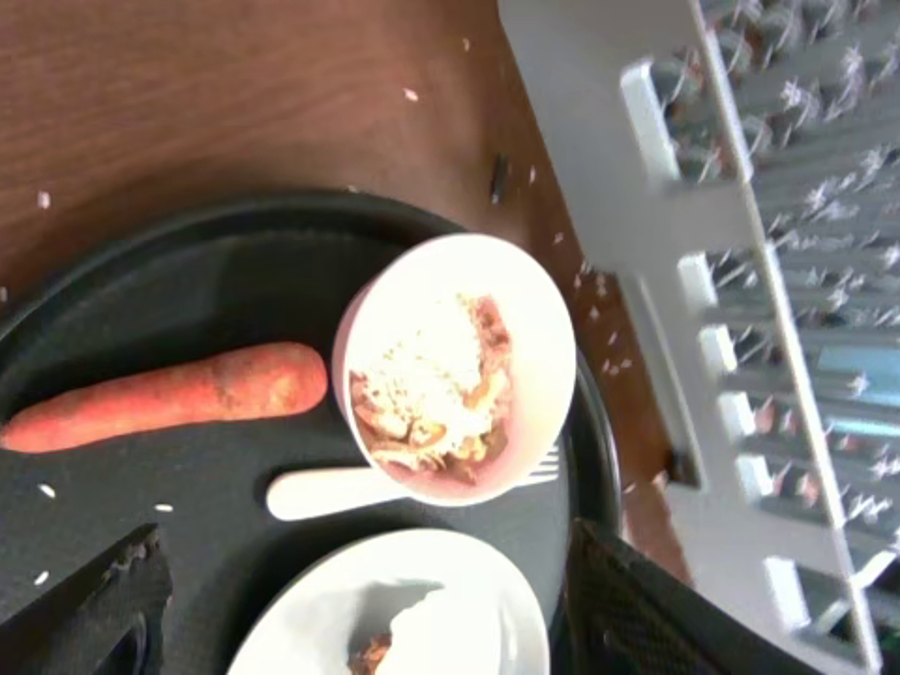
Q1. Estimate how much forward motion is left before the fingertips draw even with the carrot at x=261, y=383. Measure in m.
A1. It's 0.147 m.

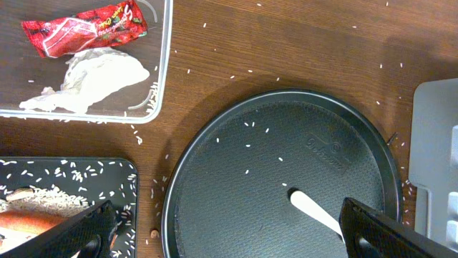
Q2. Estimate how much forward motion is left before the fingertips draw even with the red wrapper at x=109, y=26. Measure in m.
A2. It's 0.240 m.

